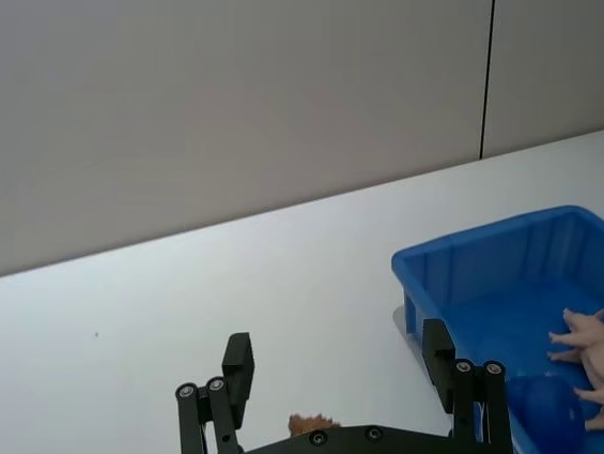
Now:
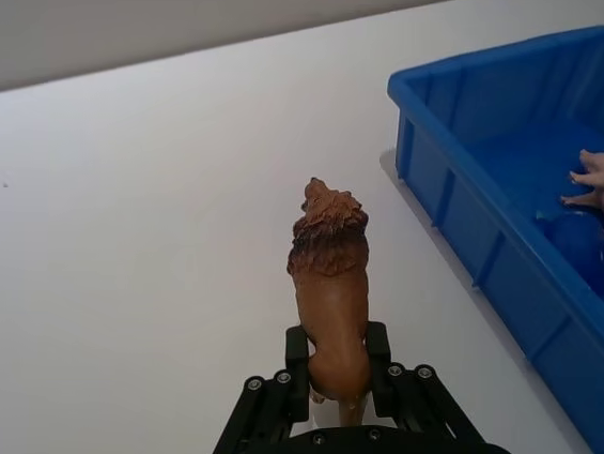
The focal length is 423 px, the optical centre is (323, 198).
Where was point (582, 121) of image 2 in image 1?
[569, 279]
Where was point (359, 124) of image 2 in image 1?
[377, 281]
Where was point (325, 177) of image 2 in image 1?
[346, 330]
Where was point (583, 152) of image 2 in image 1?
[565, 311]
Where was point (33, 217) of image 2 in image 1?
[115, 361]
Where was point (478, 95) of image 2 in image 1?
[468, 264]
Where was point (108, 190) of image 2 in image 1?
[173, 338]
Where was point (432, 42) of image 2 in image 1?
[441, 204]
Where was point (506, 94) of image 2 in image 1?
[493, 262]
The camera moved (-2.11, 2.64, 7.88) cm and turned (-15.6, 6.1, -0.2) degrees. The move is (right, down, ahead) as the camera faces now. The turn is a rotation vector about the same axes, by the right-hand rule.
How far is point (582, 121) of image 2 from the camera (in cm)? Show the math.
Match in image 1: (569, 279)
Lens distortion: small
With the camera's turn undone = (569, 279) rotated by (15.6, -6.1, 0.2) degrees = (509, 162)
Disparity in x = 509 - 582 = -73 px
Pixels from centre = 509 - 323 = 186 px
Depth = (focal length × move right - pixels from centre × move ahead) / disparity = (423 × (-2.11) - 186 × 7.88) / (-73) = (-892.53 - 1465.68) / (-73) = -2358.21 / (-73) = 32.3 cm
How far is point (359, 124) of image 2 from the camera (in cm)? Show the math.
Match in image 1: (377, 281)
Lens distortion: small
With the camera's turn undone = (377, 281) rotated by (15.6, -6.1, 0.2) degrees = (331, 165)
Disparity in y = 165 - 124 = 41 px
Pixels from centre = 165 - 198 = -33 px
Depth = (focal length × move down - pixels from centre × move ahead) / disparity = (423 × 2.64 - (-33) × 7.88) / 41 = (1116.72 - (-260.04)) / 41 = 1376.76 / 41 = 33.6 cm
